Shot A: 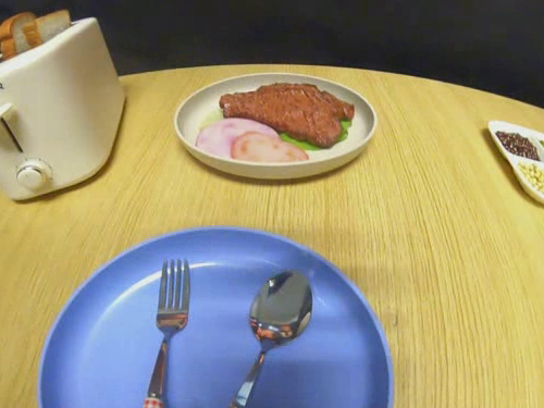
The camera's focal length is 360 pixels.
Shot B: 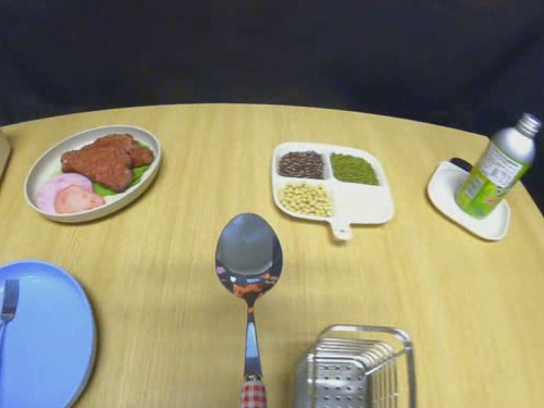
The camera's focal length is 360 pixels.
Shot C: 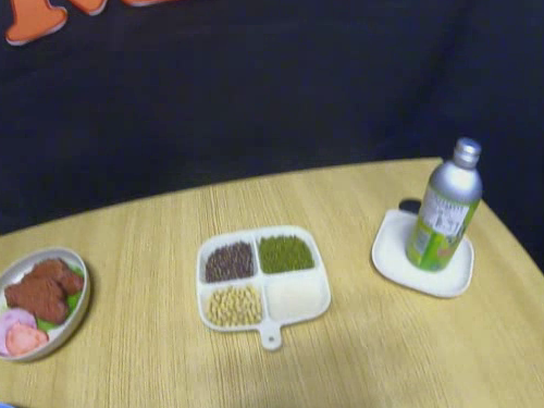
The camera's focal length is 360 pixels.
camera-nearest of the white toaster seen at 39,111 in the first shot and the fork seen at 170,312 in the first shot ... The fork
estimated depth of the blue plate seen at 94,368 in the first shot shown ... 179 mm
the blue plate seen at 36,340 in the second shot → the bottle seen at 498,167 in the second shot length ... 574 mm
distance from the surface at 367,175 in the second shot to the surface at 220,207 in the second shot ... 204 mm
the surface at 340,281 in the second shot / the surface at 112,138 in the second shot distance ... 401 mm
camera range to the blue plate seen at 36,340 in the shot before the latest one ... 279 mm
